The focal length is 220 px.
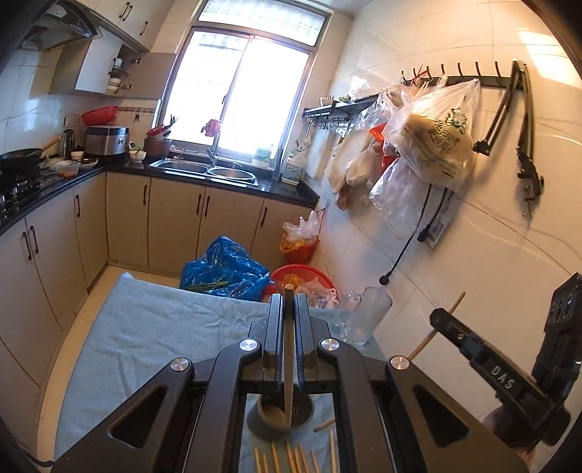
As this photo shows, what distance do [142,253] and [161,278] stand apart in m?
0.24

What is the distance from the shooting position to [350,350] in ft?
0.24

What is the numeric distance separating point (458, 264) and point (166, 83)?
216.1 centimetres

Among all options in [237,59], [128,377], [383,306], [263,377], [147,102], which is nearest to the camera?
[263,377]

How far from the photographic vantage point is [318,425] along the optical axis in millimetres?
313

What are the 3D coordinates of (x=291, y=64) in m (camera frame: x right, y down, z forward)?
(0.018, -1.568, 1.519)

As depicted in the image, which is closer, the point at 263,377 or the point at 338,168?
the point at 263,377

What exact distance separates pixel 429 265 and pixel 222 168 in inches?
59.35

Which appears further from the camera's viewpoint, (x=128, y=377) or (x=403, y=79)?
(x=403, y=79)

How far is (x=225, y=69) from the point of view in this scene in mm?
1433

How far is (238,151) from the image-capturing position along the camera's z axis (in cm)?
178.7

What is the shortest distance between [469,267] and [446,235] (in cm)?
12.6

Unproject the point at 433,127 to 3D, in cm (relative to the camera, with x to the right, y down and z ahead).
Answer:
(34.3, -27.4, 40.1)

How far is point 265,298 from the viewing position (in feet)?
2.81

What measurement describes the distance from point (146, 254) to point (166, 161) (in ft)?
2.28

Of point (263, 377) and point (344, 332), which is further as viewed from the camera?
point (344, 332)

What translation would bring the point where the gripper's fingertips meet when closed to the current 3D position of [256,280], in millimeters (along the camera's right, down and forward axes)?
(-112, 95, 628)

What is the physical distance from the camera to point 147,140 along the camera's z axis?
129.7 centimetres

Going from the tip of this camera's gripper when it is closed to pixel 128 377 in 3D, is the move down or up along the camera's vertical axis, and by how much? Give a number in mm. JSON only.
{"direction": "down", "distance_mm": 206}

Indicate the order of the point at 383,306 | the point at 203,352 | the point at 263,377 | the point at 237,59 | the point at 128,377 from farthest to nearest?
1. the point at 237,59
2. the point at 383,306
3. the point at 203,352
4. the point at 128,377
5. the point at 263,377

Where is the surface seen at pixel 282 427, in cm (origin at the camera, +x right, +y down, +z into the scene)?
(-1.0, 25.0, 22.7)

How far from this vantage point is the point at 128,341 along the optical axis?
0.33 meters

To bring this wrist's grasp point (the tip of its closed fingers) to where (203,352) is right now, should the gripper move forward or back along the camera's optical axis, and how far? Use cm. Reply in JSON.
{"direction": "forward", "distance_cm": 26.0}

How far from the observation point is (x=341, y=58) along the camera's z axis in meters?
1.40

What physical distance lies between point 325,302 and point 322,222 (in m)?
0.57

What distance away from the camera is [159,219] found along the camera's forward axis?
1.28 m

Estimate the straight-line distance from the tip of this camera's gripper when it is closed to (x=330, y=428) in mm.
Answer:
372
